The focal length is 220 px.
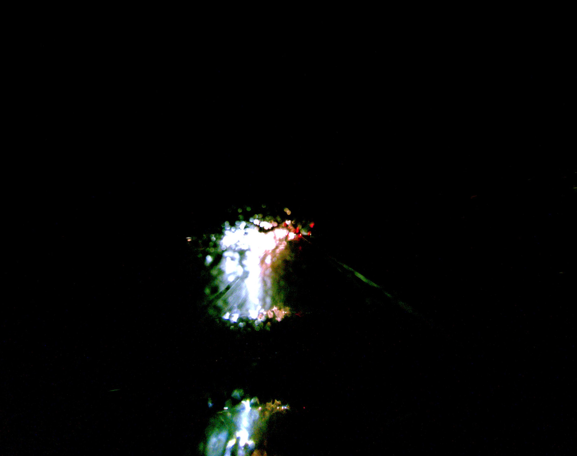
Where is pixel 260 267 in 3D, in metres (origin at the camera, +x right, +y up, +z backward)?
(-1.25, -1.58, -8.47)

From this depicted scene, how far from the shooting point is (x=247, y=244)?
51.9ft

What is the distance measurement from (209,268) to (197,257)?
3430mm

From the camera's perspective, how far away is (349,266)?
8.06m

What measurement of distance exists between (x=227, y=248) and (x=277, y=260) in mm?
6641

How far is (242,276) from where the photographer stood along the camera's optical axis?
6.86m

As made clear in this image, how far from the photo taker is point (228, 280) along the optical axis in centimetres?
654

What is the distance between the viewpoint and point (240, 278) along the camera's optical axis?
6.56m

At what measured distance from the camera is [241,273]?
7.04 m

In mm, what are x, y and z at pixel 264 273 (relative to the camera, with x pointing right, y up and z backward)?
(-968, -1577, -7443)

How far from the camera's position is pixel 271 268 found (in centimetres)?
821

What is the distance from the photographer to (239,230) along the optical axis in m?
15.8

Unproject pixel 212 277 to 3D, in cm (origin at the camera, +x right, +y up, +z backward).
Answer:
(-253, -159, -681)

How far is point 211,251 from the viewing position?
47.0ft
